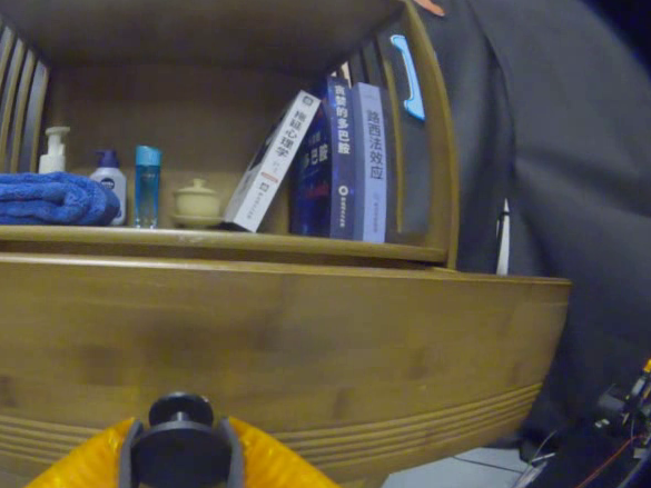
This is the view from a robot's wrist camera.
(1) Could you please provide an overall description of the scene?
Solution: A wooden shelf holds a folded blue cloth, several bottles, a small lidded vessel and some books, one of which is leaning. Dark fabric hangs to the right of the furniture, and parts of an orange and black gripper appear at the bottom of the view.
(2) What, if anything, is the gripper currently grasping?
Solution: No object is visibly grasped.
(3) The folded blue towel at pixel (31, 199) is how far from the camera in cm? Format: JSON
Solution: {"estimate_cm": 26.6}
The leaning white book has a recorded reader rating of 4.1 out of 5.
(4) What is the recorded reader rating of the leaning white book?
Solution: The recorded reader rating of the leaning white book is 4.1 out of 5.
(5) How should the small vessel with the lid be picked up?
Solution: Gently, keeping its lid level.
